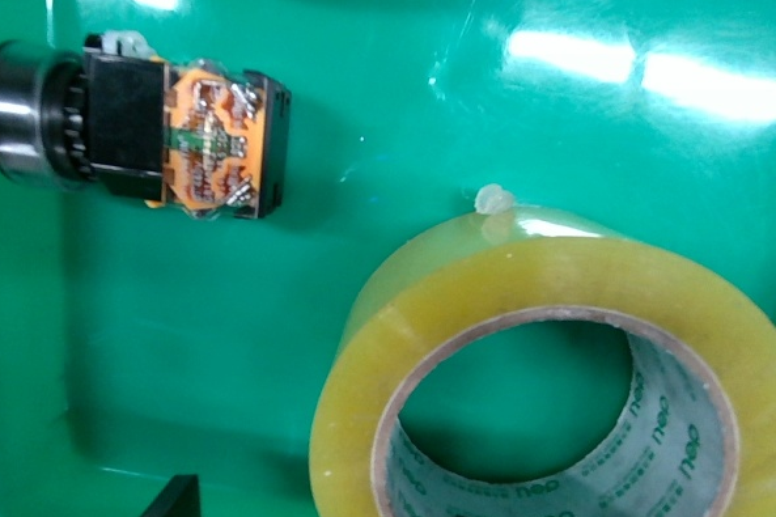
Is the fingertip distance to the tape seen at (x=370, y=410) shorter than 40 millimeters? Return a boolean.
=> False
